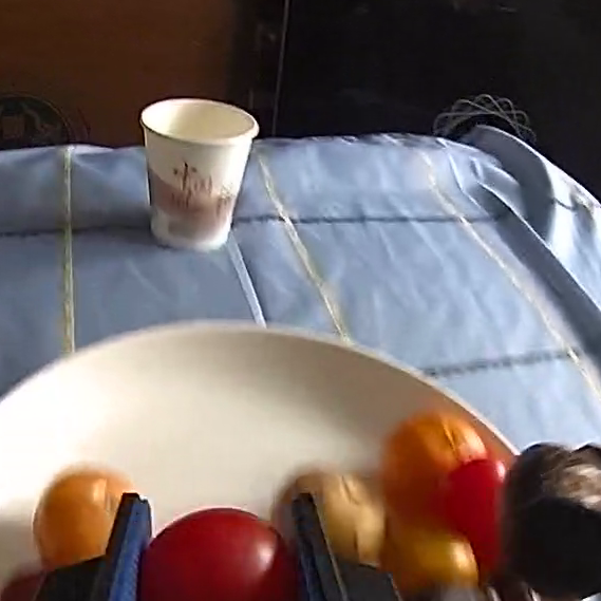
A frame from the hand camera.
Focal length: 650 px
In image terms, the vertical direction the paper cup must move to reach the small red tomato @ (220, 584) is down.
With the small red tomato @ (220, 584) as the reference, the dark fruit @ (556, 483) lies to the right in the picture.
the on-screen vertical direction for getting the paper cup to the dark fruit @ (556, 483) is down
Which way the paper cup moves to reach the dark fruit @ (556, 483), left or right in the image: right.
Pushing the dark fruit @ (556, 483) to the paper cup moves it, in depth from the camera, farther
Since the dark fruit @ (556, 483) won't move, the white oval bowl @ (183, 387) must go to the right in the image to meet it.
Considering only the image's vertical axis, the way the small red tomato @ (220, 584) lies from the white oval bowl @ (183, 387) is down.
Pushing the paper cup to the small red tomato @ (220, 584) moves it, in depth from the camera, closer
